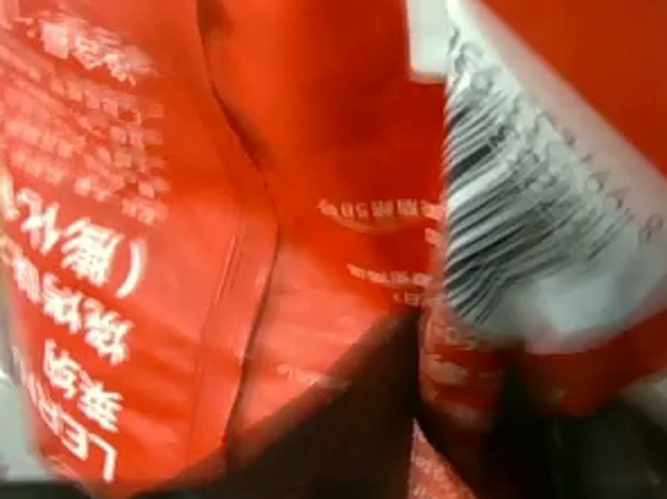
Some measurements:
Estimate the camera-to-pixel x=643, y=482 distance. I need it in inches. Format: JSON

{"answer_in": 3}

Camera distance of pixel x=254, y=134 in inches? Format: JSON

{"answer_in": 5}

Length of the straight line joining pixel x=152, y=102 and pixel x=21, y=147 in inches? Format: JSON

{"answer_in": 1}

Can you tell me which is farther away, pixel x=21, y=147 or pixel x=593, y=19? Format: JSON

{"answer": "pixel x=21, y=147"}

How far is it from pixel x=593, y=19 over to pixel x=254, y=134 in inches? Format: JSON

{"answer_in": 2}

